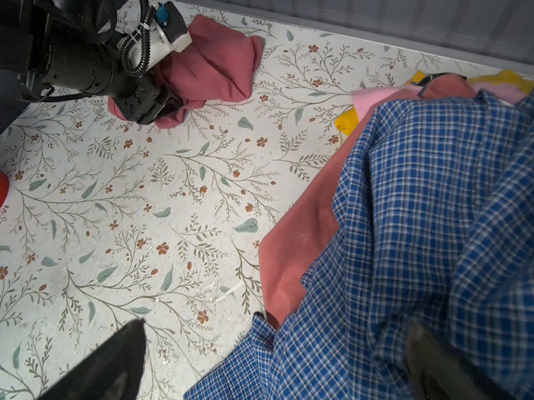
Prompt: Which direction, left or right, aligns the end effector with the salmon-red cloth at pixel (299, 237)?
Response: I'd say right.

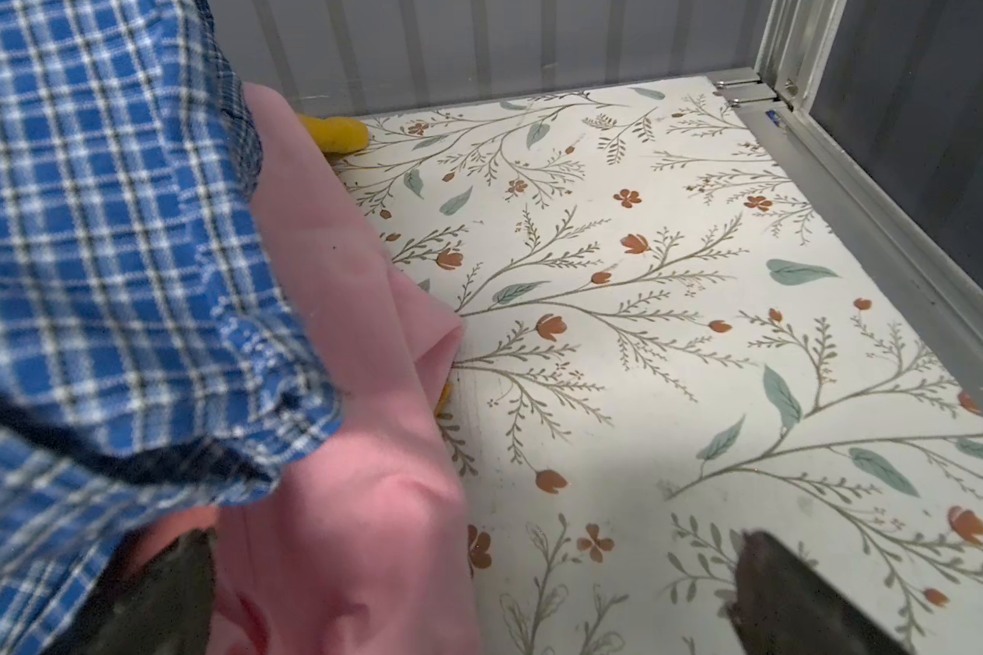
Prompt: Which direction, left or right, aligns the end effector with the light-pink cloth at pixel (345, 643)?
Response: I'd say left.

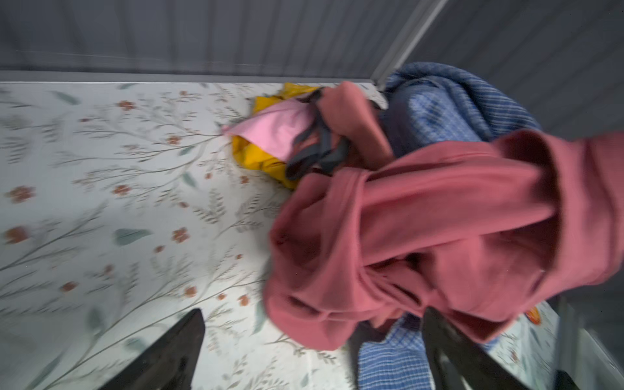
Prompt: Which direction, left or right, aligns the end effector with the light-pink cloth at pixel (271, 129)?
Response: I'd say left.

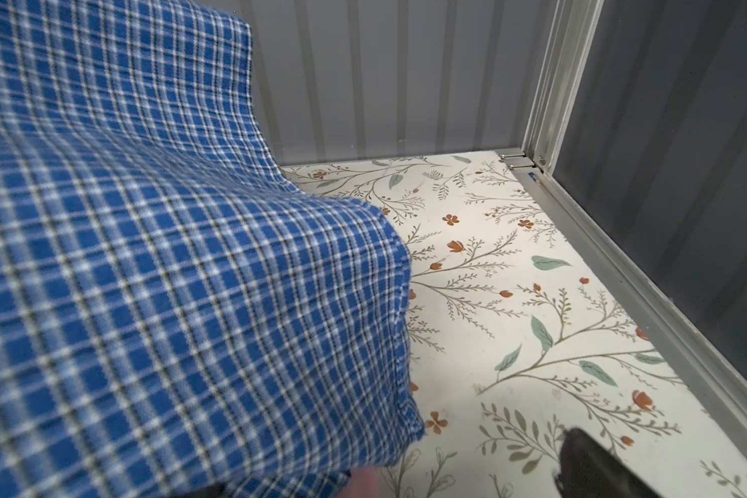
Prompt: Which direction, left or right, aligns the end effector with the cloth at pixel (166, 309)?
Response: I'd say left.

